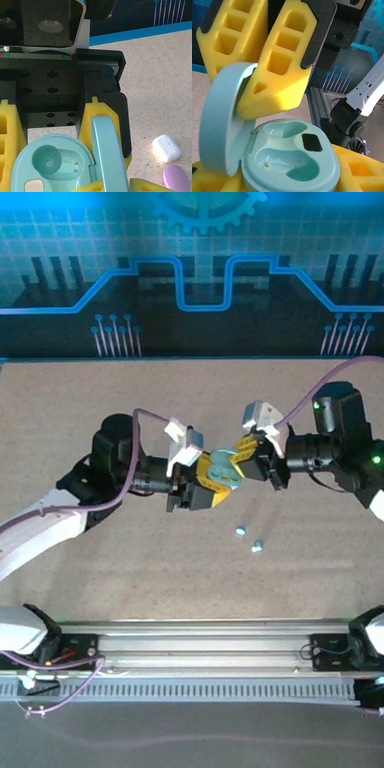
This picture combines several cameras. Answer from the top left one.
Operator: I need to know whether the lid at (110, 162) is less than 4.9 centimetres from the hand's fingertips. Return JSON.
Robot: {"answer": true}
